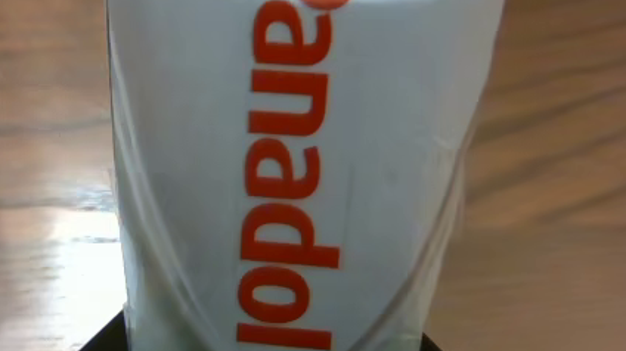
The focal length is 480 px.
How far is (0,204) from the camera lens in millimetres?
179

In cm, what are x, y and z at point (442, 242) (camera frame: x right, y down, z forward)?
(5.3, 2.8, 20.7)

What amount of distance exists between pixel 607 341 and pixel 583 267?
4.2 cm

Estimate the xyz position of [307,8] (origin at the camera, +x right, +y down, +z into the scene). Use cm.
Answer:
(-0.1, -2.0, 5.6)

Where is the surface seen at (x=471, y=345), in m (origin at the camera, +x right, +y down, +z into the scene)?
(0.071, 0.076, 0.227)

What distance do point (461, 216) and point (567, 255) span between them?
2.04 inches

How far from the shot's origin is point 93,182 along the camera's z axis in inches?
7.12

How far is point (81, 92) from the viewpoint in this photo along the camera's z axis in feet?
0.555

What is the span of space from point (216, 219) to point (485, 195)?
0.163 metres

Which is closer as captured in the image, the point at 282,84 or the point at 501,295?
the point at 282,84

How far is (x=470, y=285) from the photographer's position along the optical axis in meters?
0.216

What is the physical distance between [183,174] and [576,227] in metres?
0.199

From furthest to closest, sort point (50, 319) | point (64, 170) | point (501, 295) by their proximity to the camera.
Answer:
point (501, 295) → point (50, 319) → point (64, 170)

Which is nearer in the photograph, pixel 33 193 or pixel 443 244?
pixel 33 193

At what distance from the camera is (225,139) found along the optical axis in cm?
5.9

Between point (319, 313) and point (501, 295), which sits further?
point (501, 295)

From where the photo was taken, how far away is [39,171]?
0.177 m

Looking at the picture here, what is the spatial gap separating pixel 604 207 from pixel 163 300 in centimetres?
20.3

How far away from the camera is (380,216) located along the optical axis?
6.3 cm

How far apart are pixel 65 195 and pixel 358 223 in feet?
0.516

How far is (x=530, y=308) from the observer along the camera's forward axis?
224 millimetres

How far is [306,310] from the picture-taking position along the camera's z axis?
0.215 feet

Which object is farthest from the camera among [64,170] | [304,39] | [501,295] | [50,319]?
[501,295]
